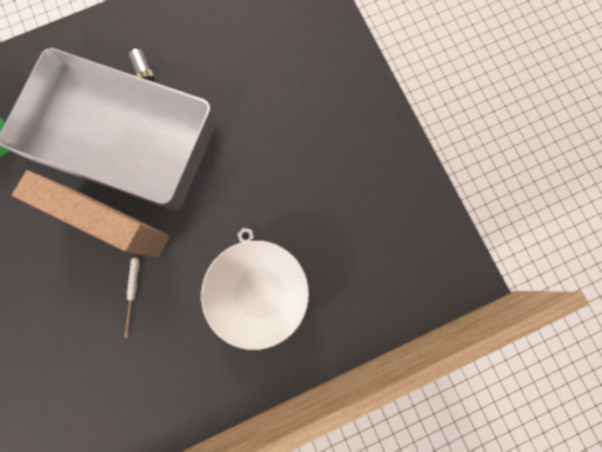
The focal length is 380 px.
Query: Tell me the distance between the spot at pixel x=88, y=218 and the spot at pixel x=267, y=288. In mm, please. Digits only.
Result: 317
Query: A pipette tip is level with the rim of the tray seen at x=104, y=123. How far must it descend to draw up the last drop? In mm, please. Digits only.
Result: 57
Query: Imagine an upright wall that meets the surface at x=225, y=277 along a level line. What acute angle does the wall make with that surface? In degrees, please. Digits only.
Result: 37
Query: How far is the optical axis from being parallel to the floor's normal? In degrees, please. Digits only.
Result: 9
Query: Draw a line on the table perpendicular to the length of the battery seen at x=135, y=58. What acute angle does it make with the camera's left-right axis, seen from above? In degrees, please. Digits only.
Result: 23
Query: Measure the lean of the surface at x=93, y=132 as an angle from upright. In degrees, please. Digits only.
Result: 90
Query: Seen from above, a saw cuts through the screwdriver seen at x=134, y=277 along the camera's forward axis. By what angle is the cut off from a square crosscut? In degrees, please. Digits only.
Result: 87
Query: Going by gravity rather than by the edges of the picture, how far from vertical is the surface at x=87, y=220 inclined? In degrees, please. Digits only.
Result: 90
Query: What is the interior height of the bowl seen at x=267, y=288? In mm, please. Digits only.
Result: 75
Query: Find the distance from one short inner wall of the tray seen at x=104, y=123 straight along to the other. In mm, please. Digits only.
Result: 337
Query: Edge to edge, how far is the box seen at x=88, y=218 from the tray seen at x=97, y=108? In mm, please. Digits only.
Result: 28
